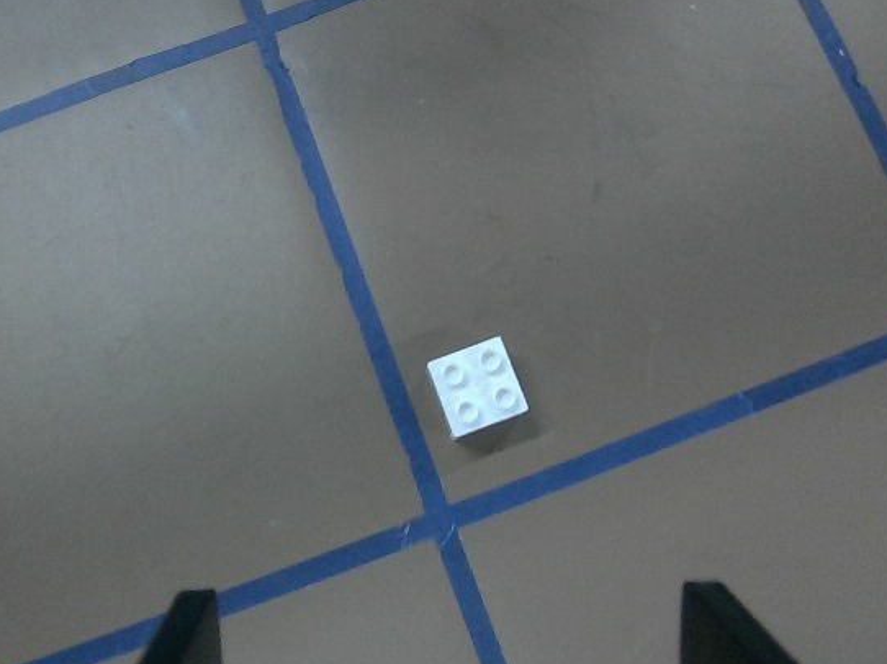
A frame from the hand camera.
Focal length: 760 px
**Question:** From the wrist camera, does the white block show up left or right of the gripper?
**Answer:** right

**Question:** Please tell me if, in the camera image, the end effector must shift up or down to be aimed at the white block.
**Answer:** up

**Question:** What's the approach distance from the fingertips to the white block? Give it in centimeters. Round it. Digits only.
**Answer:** 15

